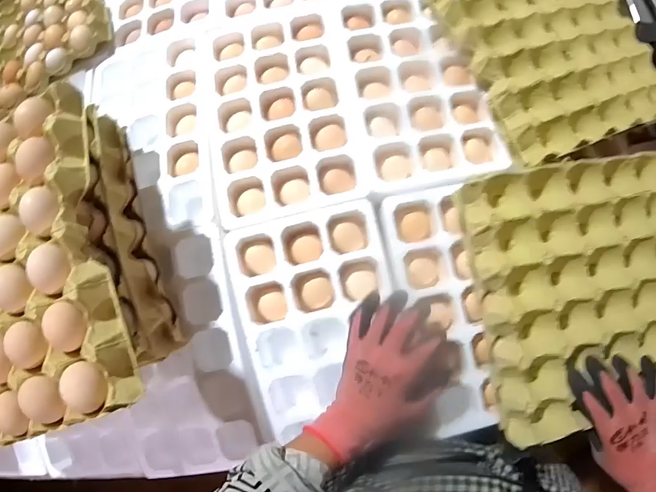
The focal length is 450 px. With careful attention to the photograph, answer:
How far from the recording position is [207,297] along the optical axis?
515 millimetres

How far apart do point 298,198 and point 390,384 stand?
9.87 inches

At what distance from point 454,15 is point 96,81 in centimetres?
51.4

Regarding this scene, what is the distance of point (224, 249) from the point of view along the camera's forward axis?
526 mm

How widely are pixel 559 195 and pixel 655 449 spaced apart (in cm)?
29.9

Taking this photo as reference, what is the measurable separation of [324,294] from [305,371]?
9.4 centimetres

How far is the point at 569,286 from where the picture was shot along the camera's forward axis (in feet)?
1.450

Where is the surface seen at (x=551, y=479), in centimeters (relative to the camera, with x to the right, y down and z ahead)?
(26.8, 29.4, 44.9)

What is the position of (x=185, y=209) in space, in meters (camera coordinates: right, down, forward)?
(-0.197, -0.050, 0.593)

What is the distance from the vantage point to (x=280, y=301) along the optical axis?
521mm

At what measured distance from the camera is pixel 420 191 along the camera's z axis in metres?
0.515

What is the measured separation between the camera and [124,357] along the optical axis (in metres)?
0.321

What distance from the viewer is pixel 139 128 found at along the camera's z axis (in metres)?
0.560

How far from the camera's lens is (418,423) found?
450mm

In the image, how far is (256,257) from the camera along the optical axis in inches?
21.22

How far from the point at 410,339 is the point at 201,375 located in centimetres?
25.3

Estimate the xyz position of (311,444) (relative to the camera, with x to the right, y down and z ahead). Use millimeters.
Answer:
(-22, 193, 408)

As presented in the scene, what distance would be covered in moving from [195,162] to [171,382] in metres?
0.272
